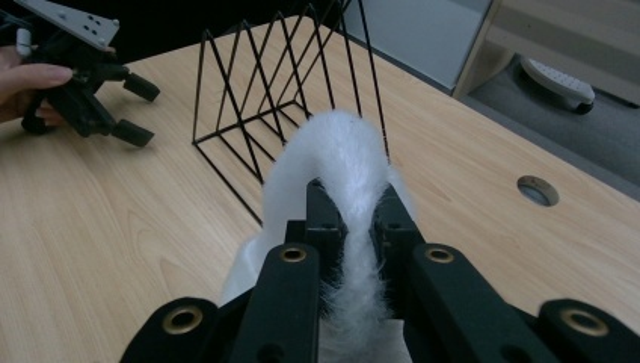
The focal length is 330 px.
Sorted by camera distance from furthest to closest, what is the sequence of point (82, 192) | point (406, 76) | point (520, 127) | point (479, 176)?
point (520, 127)
point (406, 76)
point (479, 176)
point (82, 192)

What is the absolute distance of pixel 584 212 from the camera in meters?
0.384

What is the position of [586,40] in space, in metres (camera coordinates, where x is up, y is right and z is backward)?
(0.473, 0.895, -1.092)

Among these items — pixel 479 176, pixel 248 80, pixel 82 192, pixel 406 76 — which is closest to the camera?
pixel 82 192

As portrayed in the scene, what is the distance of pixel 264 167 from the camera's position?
39.2 cm

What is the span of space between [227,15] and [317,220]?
1.812m

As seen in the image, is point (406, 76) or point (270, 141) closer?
point (270, 141)

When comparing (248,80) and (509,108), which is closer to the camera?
(248,80)

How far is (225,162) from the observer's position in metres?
0.392

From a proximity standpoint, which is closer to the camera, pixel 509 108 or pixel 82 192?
pixel 82 192

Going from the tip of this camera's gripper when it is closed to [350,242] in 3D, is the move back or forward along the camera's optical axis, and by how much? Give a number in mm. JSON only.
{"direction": "back", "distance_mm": 25}

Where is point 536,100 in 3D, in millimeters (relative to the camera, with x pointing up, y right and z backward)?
(400, 1079, -1617)

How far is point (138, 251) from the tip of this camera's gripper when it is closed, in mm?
269

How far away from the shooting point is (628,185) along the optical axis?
126.9cm

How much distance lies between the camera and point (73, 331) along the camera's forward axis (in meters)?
0.255

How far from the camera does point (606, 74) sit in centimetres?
109.8

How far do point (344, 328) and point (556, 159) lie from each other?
484 millimetres

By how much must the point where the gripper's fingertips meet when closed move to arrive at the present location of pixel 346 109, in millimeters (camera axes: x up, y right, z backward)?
(111, 30, -366)

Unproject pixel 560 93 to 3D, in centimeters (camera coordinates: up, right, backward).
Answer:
(42.0, 115.0, -155.1)

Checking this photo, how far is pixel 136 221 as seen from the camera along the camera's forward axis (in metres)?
0.327

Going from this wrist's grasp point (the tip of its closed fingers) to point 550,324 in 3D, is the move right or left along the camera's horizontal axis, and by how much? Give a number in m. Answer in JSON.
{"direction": "right", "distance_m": 0.030}

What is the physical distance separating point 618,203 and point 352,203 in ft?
1.537

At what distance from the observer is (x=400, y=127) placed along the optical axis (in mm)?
462

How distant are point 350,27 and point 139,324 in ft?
5.866

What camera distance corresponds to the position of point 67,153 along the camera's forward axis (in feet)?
1.244

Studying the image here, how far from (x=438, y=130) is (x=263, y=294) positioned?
1.485ft

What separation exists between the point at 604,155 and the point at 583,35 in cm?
56.8
